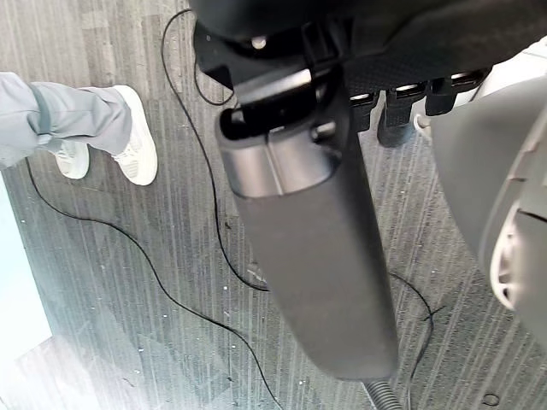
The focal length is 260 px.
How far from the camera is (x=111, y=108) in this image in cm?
64.4

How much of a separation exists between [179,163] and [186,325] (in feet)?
1.910

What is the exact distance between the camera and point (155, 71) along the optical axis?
64.6 cm

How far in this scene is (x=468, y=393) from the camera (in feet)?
2.119

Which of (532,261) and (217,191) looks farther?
(217,191)

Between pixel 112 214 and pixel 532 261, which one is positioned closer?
pixel 532 261

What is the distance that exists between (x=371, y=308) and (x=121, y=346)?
1.320 meters

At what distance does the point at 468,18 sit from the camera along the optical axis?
0.146 ft

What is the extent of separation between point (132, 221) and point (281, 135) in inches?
37.55

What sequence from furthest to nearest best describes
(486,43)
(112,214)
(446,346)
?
(112,214) → (446,346) → (486,43)

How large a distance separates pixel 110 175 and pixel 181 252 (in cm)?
33.2

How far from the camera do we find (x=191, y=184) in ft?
2.399

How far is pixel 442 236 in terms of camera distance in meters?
0.557

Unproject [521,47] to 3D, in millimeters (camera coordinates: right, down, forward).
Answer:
(48, -32, 49)

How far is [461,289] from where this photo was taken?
0.579 metres

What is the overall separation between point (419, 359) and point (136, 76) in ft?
3.383

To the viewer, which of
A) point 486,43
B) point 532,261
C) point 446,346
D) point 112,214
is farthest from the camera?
point 112,214

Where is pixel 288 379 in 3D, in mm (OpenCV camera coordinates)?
(32, 569, 858)

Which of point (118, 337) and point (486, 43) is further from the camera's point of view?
point (118, 337)

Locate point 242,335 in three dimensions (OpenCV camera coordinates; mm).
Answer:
(-121, 424, 862)

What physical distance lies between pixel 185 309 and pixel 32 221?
0.712m

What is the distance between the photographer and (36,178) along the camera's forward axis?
951 millimetres

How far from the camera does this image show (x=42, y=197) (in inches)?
37.57
